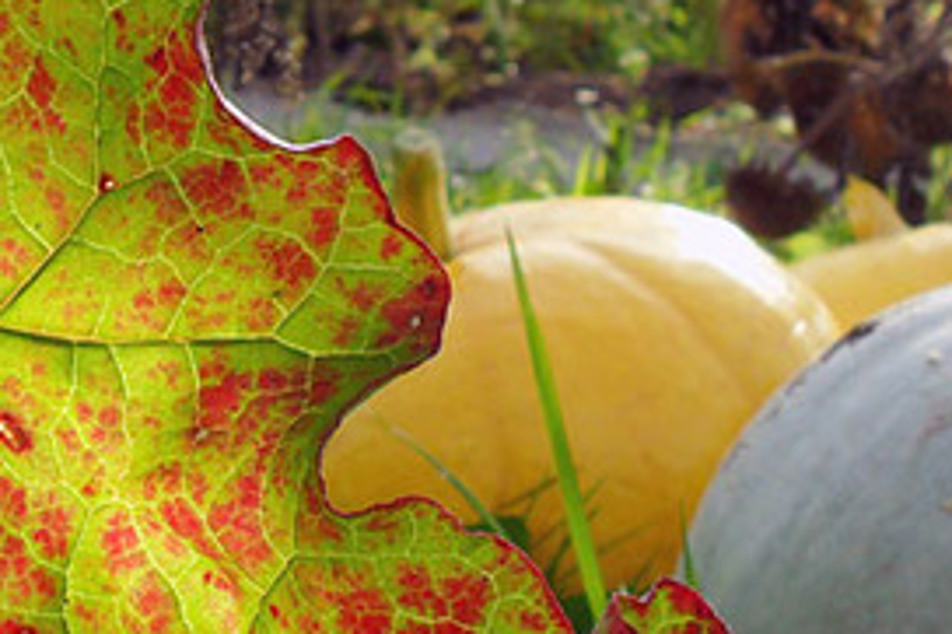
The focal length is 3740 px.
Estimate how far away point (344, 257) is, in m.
0.753
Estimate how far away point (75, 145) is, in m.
0.750
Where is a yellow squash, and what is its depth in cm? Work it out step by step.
Position in the image: (610, 362)
Edge pixels: (327, 467), (803, 288)
Span in the image = √((803 - 327)² + (467 - 288)²) = 509 px
Actual span ≈ 21.0 cm
Distance from the camera = focal length × actual span / span in the image = 3740 × 21.0 / 509 = 154.3 cm
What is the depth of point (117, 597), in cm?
76.6
